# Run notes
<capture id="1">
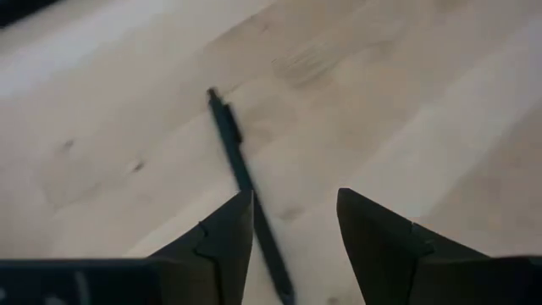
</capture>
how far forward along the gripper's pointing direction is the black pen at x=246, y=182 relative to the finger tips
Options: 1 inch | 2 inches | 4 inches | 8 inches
2 inches
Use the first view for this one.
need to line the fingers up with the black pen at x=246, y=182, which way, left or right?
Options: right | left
left
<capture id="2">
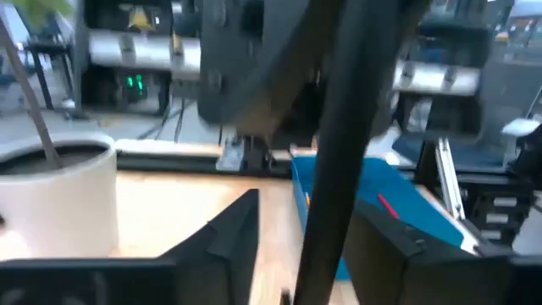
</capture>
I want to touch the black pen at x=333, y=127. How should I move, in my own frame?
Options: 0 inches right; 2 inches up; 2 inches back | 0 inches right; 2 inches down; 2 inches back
0 inches right; 2 inches up; 2 inches back
